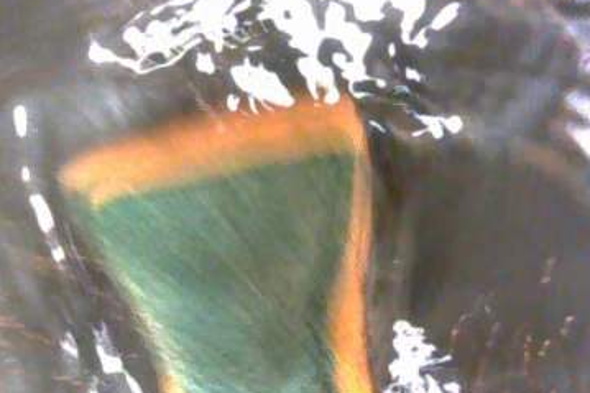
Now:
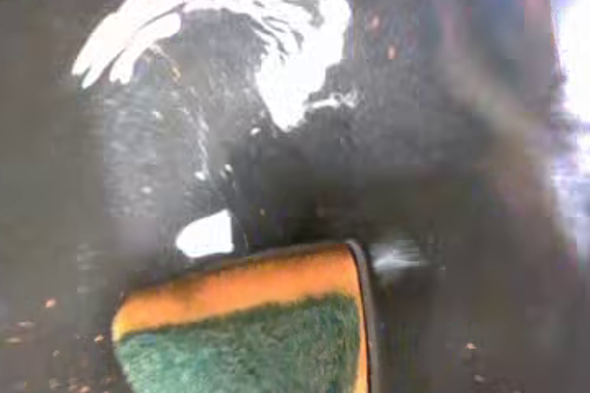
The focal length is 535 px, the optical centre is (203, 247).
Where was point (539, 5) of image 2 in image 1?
out of view
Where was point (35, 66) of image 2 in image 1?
out of view
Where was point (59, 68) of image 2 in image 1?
out of view
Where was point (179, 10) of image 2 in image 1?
out of view
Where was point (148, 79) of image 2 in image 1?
out of view
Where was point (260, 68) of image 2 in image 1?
out of view
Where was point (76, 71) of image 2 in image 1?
out of view
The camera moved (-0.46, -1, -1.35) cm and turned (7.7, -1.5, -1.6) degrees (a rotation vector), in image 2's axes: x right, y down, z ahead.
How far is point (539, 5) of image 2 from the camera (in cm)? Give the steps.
Match in image 1: out of view, so can't triangulate
Depth ≈ 11.1 cm
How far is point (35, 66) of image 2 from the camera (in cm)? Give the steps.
Match in image 1: out of view, so can't triangulate
Depth ≈ 12.8 cm
